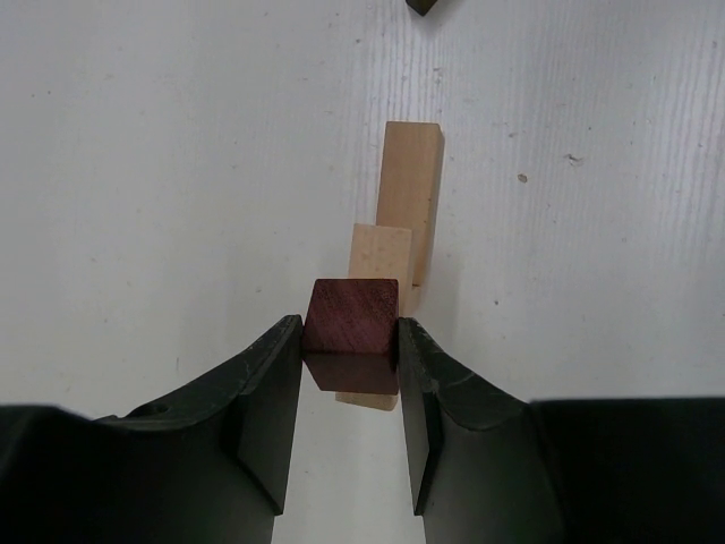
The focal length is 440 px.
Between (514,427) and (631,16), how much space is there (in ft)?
0.881

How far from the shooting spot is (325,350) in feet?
0.450

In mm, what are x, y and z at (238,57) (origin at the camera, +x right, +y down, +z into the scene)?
(-81, -141, 280)

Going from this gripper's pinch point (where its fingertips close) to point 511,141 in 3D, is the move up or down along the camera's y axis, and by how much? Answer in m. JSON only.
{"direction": "up", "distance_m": 0.092}

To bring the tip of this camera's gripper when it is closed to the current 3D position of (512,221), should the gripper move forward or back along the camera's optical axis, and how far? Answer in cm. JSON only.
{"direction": "forward", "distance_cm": 9.7}

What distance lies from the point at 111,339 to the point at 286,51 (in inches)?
9.13

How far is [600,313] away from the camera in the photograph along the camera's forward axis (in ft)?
0.784

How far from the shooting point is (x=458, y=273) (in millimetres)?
256

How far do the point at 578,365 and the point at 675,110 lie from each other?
0.142m

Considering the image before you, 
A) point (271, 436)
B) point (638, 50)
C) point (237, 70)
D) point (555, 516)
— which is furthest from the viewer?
point (237, 70)

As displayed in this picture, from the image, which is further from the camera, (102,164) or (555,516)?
(102,164)

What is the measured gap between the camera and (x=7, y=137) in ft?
1.074

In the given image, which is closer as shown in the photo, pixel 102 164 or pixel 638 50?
pixel 638 50

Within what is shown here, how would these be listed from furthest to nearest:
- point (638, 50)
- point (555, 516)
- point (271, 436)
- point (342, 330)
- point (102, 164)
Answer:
point (102, 164) > point (638, 50) > point (342, 330) > point (271, 436) > point (555, 516)

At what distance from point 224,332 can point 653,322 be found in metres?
0.254

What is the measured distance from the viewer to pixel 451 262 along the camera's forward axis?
0.841 ft

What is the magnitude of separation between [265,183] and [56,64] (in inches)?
7.32

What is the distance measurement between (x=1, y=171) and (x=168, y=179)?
5.73 inches

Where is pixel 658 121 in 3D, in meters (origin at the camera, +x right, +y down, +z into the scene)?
(0.151, -0.081, 0.227)

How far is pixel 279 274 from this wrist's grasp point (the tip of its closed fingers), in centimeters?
14.3

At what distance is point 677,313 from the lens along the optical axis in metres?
0.230

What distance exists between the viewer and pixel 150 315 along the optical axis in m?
0.308

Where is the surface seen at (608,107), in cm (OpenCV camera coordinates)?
(12.8, -9.0, 23.2)

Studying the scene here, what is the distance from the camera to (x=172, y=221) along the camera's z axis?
0.299 m

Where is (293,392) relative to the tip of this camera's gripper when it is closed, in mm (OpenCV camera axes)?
(-15, 17, -20)

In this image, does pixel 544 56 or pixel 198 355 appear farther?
pixel 198 355

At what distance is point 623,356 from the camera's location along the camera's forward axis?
0.779 feet
